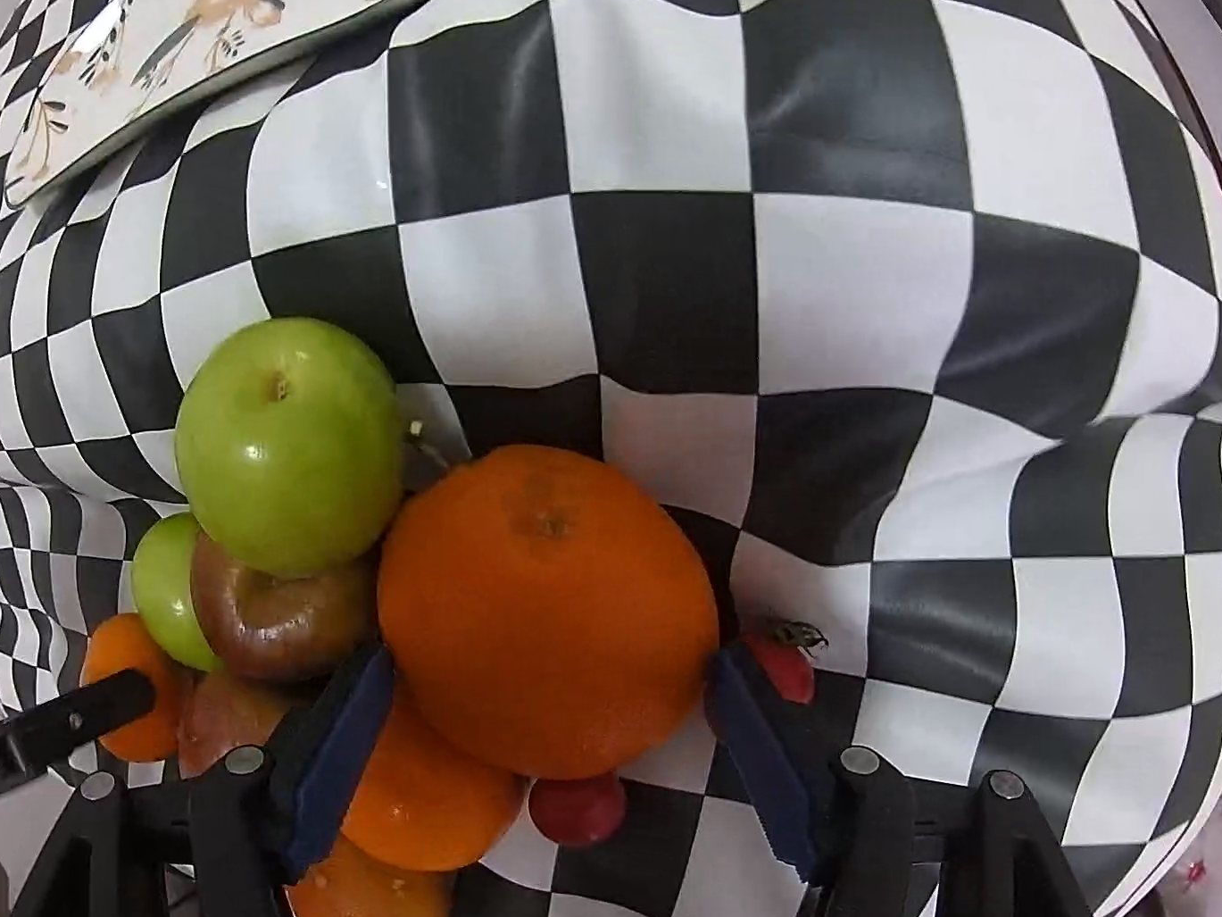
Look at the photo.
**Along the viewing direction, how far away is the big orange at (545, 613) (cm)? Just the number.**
10.5

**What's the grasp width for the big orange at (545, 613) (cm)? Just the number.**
6.8

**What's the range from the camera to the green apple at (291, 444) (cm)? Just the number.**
9.7

